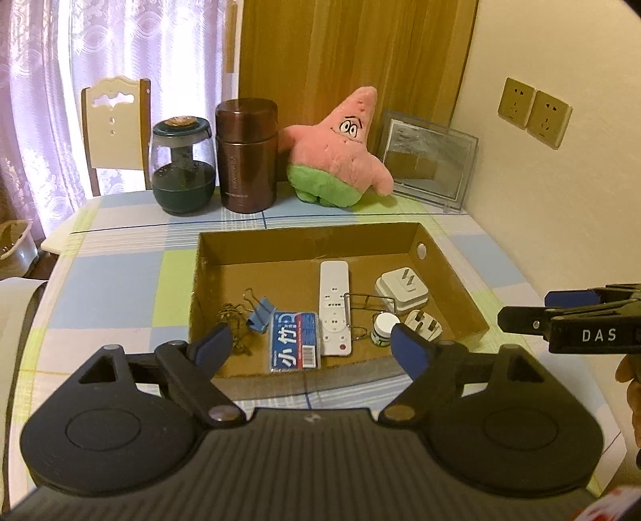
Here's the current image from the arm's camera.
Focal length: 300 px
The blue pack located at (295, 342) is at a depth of 31.2cm.
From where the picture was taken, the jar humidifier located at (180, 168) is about 46.3cm away.
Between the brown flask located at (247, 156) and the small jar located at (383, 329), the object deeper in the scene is the brown flask.
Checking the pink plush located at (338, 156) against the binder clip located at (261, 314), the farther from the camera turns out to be the pink plush.
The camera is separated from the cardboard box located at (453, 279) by 37.5cm.
